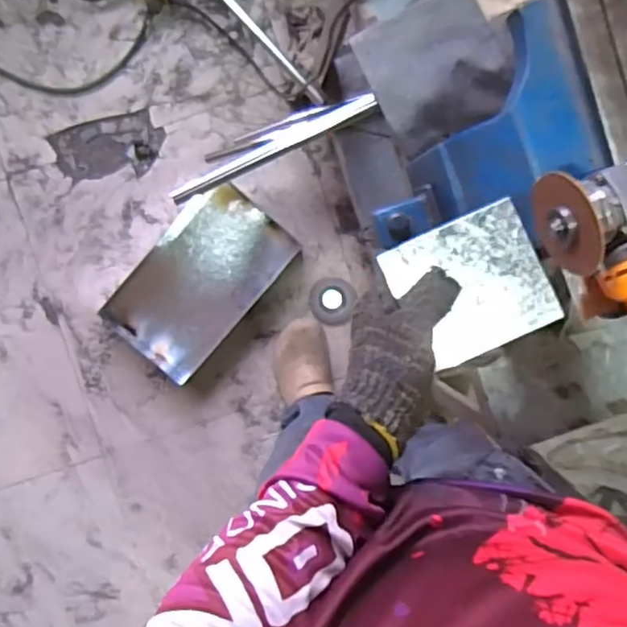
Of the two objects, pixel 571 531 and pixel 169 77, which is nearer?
pixel 571 531

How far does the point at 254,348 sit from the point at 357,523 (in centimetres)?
88.3

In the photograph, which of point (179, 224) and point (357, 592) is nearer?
point (357, 592)

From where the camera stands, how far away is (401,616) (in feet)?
1.118

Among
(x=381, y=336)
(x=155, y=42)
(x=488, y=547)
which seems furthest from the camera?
(x=155, y=42)

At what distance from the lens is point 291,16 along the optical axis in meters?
1.196

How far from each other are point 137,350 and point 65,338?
6.22 inches

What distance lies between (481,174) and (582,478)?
1028 mm

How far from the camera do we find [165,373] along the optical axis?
48.41 inches

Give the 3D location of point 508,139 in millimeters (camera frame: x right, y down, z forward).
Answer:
(152, -138, 509)

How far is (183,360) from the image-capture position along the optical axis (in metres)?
1.257

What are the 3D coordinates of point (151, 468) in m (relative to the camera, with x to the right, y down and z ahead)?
(-0.335, 0.319, 1.267)

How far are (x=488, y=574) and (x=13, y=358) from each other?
1141mm

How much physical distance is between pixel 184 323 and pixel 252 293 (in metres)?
0.153

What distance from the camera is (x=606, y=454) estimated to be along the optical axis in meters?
1.362

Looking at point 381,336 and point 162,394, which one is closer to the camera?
point 381,336

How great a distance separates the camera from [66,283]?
1.237 metres

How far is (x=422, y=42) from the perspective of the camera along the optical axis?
72.2 centimetres

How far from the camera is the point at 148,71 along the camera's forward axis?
1.192 meters

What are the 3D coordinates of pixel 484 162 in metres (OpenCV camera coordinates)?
(0.140, -0.127, 0.535)

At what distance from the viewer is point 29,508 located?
1.274 meters

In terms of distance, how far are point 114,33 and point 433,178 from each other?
858mm

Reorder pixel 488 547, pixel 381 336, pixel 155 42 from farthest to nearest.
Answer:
pixel 155 42 → pixel 381 336 → pixel 488 547
